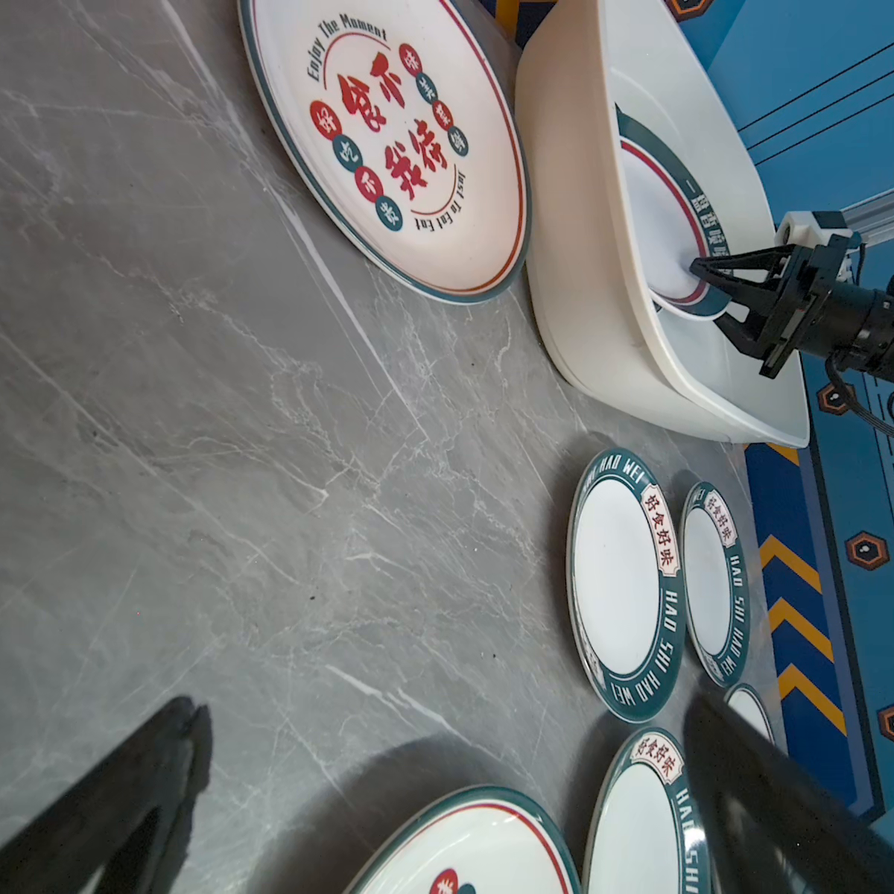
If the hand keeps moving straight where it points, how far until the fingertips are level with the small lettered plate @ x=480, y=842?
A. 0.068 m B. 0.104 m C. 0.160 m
A. 0.068 m
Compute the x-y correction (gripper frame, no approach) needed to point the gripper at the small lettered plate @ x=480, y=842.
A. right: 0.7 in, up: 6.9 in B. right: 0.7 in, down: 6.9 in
B. right: 0.7 in, down: 6.9 in
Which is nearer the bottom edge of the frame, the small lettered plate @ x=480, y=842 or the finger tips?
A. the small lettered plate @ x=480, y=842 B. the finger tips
A. the small lettered plate @ x=480, y=842
